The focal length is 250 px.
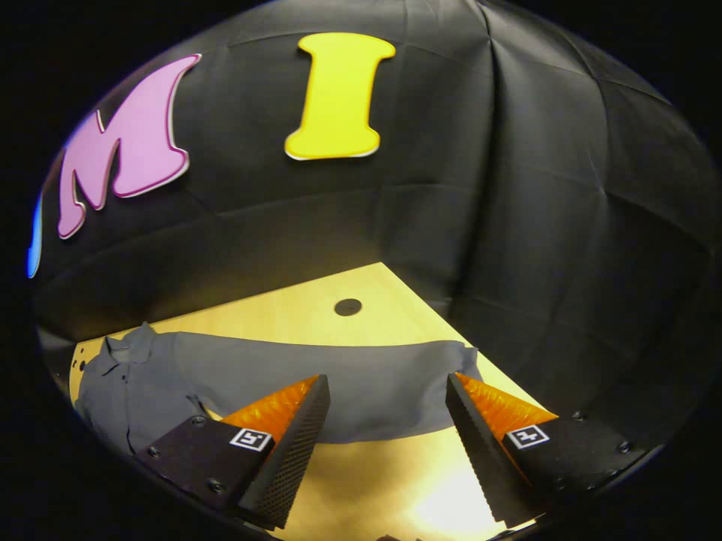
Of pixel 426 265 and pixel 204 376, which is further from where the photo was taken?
pixel 426 265

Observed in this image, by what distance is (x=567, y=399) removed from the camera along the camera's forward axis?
0.390 m

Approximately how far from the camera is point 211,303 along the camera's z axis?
45.7 cm

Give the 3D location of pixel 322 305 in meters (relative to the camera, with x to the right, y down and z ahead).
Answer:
(-0.076, 0.077, 0.462)

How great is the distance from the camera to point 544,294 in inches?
17.75

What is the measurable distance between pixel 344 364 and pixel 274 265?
0.901 feet

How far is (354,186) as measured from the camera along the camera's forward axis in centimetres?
45.5

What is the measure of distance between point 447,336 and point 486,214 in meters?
0.372

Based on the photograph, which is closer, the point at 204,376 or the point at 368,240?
the point at 204,376

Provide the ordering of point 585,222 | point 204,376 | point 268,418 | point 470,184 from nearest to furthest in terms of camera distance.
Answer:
point 268,418
point 204,376
point 585,222
point 470,184

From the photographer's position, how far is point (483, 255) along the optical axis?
555 millimetres

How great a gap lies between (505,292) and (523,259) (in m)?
0.109

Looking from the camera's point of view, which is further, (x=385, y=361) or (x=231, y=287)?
(x=231, y=287)

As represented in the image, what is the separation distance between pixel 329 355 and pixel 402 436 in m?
0.174

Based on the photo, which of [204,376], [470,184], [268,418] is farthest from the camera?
[470,184]

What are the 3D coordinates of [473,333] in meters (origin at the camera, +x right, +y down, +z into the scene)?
(0.316, 0.205, 0.609)

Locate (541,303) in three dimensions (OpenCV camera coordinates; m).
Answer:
(0.435, 0.091, 0.459)

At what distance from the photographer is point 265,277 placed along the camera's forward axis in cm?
48.6

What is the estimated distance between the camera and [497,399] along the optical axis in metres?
0.089

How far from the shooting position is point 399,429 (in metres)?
0.218

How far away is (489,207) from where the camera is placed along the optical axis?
20.30 inches

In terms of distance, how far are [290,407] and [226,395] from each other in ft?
0.830

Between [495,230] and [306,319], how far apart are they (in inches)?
19.11
